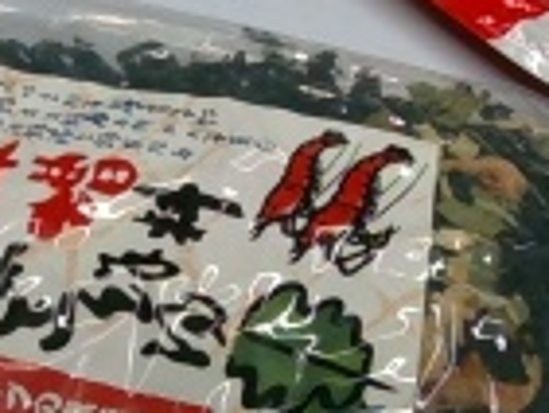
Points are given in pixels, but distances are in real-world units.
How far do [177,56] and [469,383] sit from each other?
11.9 centimetres

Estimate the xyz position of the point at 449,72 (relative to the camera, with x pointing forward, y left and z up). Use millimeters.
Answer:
(253, -52, 40)

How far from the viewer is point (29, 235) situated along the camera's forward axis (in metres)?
0.173

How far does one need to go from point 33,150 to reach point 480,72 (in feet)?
0.445

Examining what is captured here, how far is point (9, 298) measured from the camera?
16.3cm

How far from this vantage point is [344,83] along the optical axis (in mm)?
224

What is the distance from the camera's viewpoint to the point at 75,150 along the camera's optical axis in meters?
0.192

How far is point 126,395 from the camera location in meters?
0.153

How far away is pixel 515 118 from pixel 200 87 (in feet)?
0.274

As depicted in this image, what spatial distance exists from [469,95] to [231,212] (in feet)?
0.276

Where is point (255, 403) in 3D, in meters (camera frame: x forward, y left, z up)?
(0.152, 0.003, -0.035)

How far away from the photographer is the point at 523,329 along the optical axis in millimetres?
169

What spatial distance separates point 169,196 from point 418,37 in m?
0.116

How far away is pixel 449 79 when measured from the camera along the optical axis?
9.16 inches

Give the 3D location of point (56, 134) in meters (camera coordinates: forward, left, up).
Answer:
(0.196, 0.051, 0.017)

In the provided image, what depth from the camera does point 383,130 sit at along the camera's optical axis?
0.208 m

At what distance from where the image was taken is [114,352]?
0.516 feet

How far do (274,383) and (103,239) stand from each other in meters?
0.047
